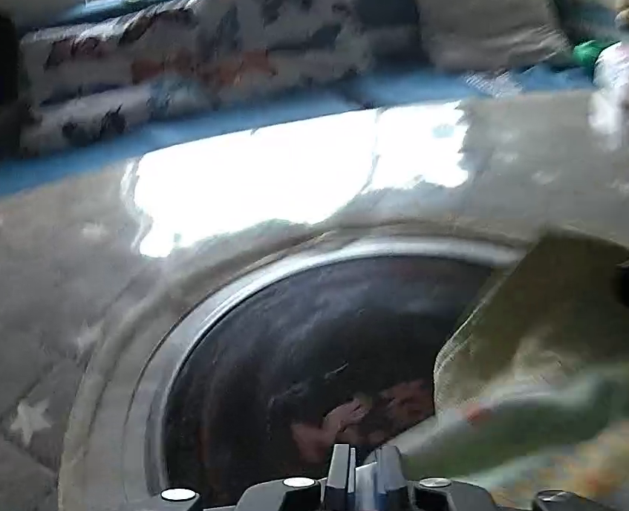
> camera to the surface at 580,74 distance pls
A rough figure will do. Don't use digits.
six feet
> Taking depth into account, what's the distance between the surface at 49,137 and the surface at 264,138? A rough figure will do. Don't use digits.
four feet
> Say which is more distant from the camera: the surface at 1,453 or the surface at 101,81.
the surface at 101,81
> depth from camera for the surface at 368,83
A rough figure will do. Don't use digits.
six feet
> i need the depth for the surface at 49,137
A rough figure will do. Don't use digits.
five feet
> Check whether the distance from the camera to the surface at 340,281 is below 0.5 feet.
no
